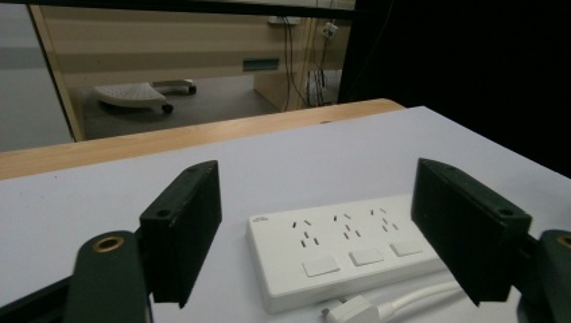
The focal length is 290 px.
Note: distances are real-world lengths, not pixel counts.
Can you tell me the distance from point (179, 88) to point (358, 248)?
6.571ft

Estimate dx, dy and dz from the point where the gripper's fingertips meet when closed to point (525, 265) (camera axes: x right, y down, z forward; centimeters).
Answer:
(4.5, 1.6, -4.8)

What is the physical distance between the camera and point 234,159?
1.311 ft

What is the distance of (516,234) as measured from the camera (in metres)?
0.067

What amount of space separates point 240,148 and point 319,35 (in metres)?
1.381

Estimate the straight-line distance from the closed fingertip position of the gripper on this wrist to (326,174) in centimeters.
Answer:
28.7

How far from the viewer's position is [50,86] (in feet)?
3.641

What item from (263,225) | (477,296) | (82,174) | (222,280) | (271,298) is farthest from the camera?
(82,174)

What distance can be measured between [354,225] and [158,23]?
1.271 metres

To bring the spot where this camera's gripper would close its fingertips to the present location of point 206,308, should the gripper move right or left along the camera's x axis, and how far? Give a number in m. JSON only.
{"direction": "left", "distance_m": 0.072}

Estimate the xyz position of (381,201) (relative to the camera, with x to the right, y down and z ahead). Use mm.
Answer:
(107, 44, 325)

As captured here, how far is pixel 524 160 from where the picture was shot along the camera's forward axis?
1.645ft

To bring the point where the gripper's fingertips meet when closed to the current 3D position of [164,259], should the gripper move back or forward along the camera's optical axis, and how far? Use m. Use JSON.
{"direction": "back", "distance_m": 0.044}

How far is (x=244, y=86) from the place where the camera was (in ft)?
7.385

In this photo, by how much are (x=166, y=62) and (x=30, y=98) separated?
1.719 ft

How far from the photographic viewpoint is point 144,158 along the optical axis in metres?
0.376

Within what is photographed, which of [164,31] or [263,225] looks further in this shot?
[164,31]

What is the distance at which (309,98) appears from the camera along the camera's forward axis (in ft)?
6.044

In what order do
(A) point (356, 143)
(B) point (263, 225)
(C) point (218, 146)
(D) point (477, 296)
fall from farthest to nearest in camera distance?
(A) point (356, 143)
(C) point (218, 146)
(B) point (263, 225)
(D) point (477, 296)

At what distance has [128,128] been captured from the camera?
5.109 feet

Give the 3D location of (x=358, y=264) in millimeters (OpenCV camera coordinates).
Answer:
(62, 88, 249)

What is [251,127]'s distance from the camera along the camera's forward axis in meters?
0.514

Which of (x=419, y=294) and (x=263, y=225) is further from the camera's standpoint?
(x=263, y=225)

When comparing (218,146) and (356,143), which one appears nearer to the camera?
(218,146)

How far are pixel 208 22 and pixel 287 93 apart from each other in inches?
24.77

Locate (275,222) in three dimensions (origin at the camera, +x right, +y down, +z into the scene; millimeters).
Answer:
(-10, 58, 279)

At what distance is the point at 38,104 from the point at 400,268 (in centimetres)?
139.7
